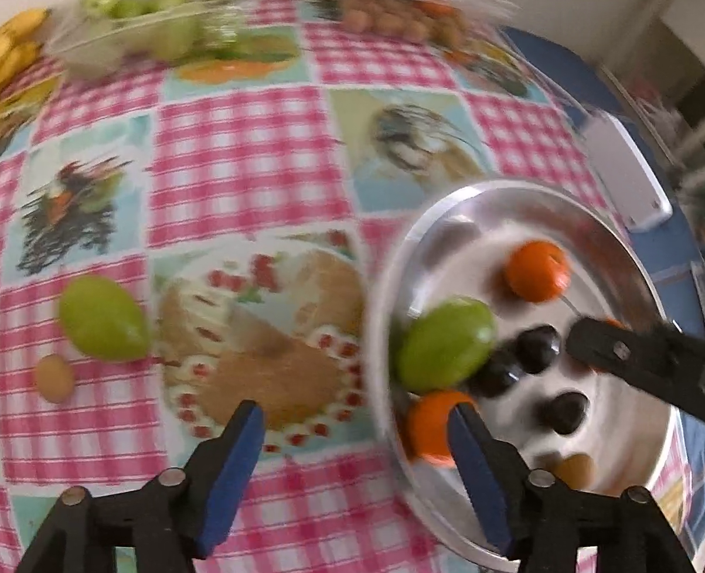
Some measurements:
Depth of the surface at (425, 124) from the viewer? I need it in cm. Approximately 25.0 centimetres.
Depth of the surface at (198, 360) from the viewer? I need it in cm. Approximately 16.5 centimetres.
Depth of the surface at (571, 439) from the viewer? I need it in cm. Approximately 18.2 centimetres.
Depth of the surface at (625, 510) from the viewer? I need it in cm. Approximately 5.4 centimetres.
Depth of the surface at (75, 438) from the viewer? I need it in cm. Approximately 13.6 centimetres.
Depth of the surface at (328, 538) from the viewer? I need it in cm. Approximately 14.3 centimetres.
